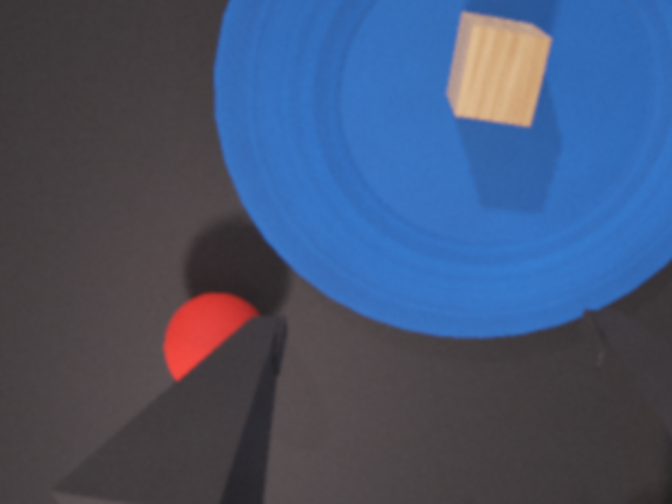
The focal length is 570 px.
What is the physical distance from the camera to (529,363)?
0.329 m

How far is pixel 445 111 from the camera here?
0.241 m

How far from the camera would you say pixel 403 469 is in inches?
15.55

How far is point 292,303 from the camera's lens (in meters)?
0.311

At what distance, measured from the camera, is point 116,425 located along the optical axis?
0.386 m

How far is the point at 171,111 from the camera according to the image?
0.251 m

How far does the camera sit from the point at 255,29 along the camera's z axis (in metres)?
0.215

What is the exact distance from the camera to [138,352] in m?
0.340

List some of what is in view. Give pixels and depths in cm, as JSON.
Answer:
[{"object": "plate", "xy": [381, 63], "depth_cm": 23.0}, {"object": "block", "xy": [498, 69], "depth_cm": 20.0}, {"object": "ball", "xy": [202, 328], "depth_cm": 26.8}]
